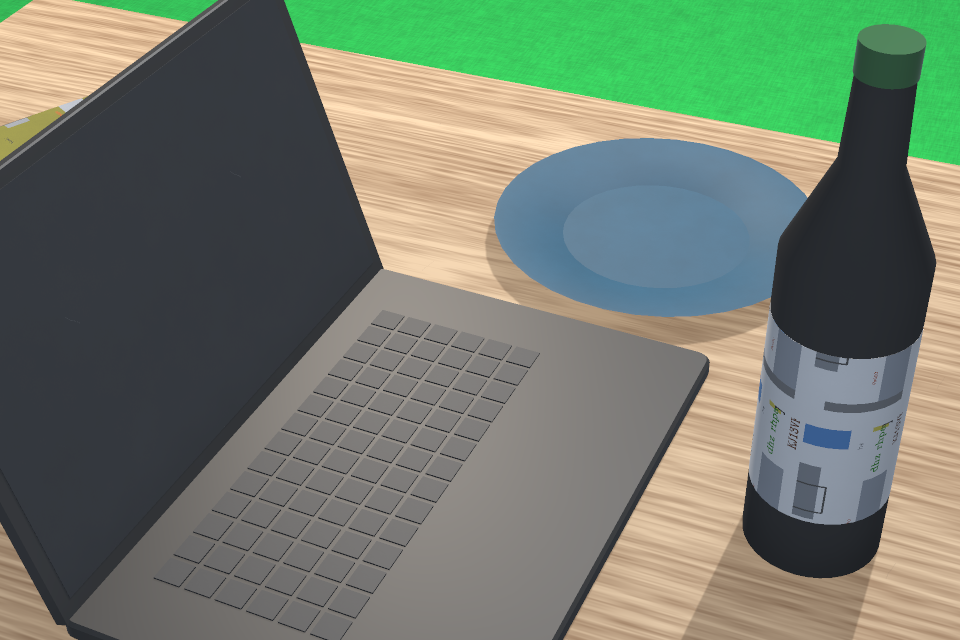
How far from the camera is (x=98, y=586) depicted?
833mm

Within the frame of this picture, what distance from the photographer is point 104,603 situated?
824 millimetres

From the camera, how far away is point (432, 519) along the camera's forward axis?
873 mm

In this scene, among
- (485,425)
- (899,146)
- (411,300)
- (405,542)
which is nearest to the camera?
(899,146)

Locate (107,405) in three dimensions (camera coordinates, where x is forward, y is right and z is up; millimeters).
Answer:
(841, -198, -45)

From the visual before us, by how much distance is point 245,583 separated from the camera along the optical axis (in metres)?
0.83

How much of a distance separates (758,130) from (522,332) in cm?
33.7

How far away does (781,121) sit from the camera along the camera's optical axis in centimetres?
283.8

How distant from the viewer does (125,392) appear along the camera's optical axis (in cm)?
85.3

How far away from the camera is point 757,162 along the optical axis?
1.17 metres

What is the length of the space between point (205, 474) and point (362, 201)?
318mm

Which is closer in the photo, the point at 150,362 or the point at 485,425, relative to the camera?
the point at 150,362

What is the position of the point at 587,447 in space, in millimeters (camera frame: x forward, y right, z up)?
(921, 63, -74)

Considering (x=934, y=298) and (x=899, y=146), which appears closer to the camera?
(x=899, y=146)

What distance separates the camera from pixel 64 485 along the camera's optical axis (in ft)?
2.67

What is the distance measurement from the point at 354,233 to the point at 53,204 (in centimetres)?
26.8

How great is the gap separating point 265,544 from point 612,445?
210 millimetres

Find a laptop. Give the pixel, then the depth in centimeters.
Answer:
(287, 382), 97.0 centimeters
